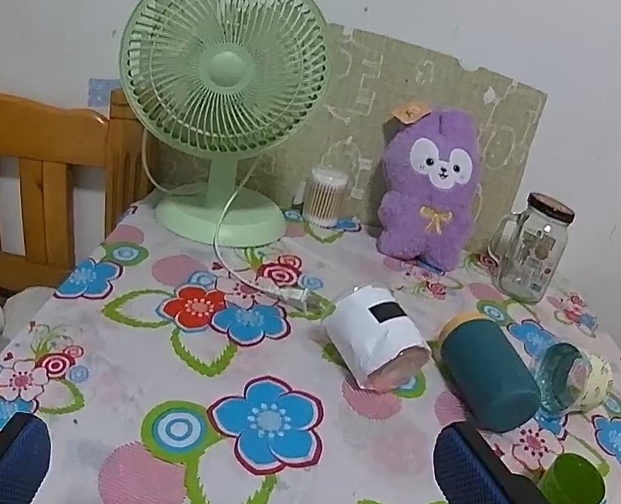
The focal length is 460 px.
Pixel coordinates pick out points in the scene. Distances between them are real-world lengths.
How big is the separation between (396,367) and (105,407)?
0.737ft

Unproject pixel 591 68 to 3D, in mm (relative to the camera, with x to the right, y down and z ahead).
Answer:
(460, -296, 603)

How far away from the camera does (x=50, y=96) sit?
0.623 meters

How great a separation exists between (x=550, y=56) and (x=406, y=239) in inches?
14.89

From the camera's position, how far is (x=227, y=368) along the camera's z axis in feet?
1.187

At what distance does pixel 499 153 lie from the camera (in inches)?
26.45

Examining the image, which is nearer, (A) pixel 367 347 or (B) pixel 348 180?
(A) pixel 367 347

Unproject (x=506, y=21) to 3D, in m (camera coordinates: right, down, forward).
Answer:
(0.300, -0.340, 0.584)

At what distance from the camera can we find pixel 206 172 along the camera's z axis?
692 millimetres

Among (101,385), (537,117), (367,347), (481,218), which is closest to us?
(101,385)

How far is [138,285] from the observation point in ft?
1.429

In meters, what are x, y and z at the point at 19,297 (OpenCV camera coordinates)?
(-0.444, 0.065, 0.608)

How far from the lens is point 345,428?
334 millimetres

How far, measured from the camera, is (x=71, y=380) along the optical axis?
30.3cm

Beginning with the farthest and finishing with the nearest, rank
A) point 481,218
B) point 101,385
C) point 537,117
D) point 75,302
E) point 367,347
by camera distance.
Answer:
point 481,218, point 537,117, point 75,302, point 367,347, point 101,385

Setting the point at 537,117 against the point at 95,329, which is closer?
the point at 95,329

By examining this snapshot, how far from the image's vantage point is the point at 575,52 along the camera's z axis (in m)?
0.594

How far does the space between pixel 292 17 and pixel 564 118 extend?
1.572ft

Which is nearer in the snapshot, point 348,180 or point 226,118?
point 226,118

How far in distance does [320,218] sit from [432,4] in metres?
0.359

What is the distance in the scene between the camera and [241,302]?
1.481 ft

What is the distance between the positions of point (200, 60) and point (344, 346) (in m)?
0.296

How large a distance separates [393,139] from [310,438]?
477mm
